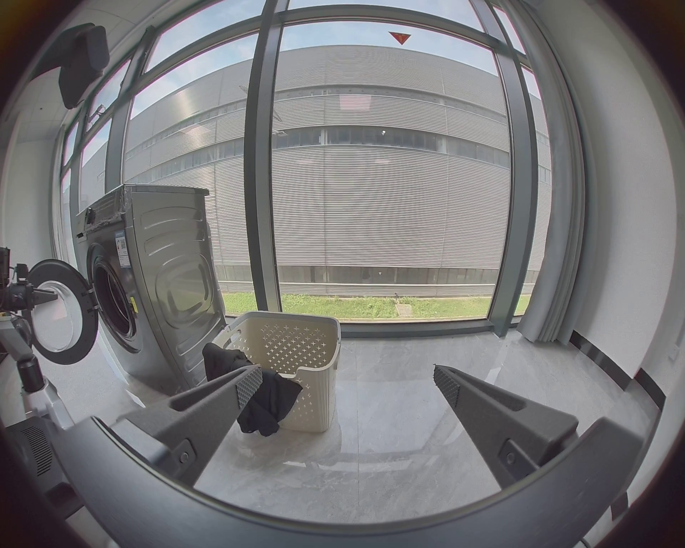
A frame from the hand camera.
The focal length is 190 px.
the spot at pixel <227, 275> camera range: 104.9 centimeters
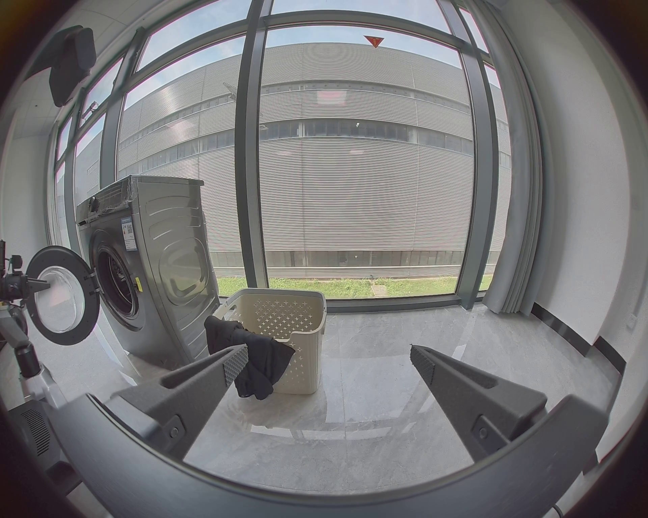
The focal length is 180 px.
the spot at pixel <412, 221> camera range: 102.0 centimeters
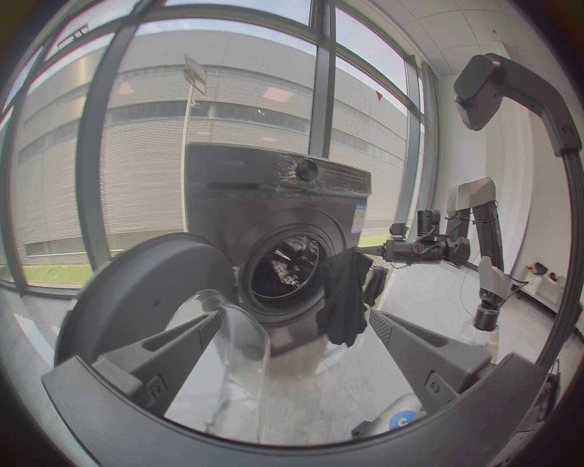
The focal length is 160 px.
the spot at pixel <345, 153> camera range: 116.3 centimeters
